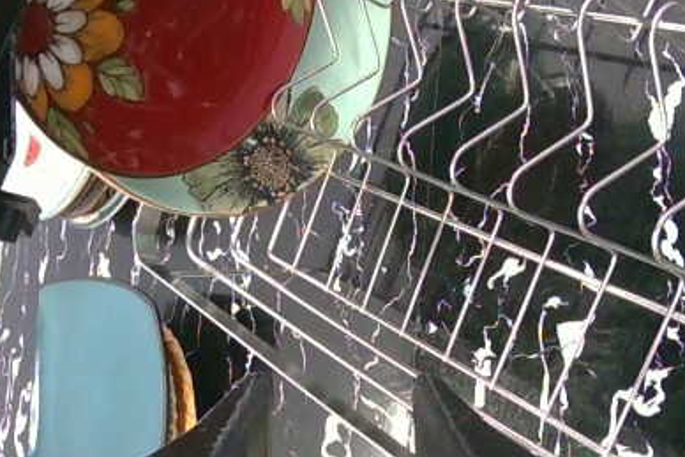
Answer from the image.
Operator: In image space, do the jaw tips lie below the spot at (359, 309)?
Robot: Yes.
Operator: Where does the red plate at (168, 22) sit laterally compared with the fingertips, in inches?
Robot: My estimate is 3.0 in left.
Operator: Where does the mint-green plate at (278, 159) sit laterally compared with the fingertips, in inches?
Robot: My estimate is 1.5 in left.
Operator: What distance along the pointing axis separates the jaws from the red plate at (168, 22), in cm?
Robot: 20.4 cm forward.
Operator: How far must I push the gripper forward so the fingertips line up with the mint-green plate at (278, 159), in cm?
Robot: That'd be 23.2 cm.
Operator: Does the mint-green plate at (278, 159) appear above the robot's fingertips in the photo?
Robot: Yes.
